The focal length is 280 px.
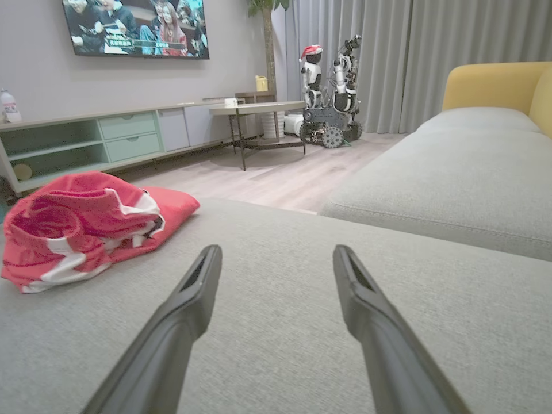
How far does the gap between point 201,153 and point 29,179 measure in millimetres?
1496

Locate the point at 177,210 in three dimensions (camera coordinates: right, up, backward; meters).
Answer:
(-0.145, -0.005, -0.421)

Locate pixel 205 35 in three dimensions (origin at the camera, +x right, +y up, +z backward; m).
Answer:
(-0.663, 1.613, -2.774)

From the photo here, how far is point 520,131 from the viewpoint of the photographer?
113.1 centimetres

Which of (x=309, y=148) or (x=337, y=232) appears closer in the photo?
(x=337, y=232)

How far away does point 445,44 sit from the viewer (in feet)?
9.807

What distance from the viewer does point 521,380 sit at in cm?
16.4

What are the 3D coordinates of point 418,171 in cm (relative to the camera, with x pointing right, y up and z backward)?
(32.7, 8.0, -65.7)

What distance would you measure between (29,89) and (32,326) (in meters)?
2.227

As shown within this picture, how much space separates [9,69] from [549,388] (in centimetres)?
255.0

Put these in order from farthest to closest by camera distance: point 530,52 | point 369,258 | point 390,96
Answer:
point 390,96
point 530,52
point 369,258

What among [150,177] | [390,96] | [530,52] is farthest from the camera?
[390,96]

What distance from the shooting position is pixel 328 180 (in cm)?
187.8

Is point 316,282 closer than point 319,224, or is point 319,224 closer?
point 316,282

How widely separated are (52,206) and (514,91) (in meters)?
2.824

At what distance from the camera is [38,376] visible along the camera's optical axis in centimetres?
20.4

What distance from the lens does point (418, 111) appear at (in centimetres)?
331.1

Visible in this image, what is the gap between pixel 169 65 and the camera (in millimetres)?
2594

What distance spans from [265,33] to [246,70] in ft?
1.419

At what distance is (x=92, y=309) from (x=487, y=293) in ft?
1.212

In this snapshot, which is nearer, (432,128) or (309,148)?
(432,128)

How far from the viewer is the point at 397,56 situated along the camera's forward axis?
3.271 m

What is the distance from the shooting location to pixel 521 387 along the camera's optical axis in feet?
0.524
